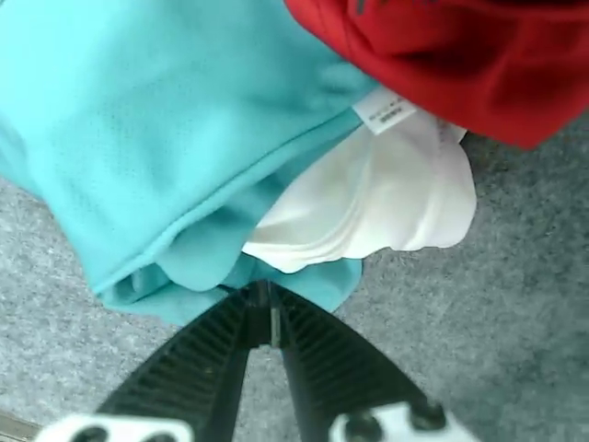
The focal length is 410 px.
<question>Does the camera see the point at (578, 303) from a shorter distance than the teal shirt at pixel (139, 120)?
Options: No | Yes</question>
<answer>No</answer>
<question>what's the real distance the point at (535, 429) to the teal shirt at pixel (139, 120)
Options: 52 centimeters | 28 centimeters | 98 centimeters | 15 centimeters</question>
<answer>28 centimeters</answer>
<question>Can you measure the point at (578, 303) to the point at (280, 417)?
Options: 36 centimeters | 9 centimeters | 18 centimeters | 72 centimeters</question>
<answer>18 centimeters</answer>
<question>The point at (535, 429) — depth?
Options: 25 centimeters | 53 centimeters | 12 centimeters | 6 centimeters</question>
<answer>25 centimeters</answer>
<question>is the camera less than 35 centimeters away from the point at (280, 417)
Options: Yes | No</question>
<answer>Yes</answer>
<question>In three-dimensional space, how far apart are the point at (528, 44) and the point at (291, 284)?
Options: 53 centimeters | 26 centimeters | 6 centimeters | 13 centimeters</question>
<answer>13 centimeters</answer>
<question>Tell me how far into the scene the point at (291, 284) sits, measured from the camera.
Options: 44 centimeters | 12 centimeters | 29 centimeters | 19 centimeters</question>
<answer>19 centimeters</answer>
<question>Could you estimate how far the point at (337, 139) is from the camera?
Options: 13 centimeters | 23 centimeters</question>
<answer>13 centimeters</answer>
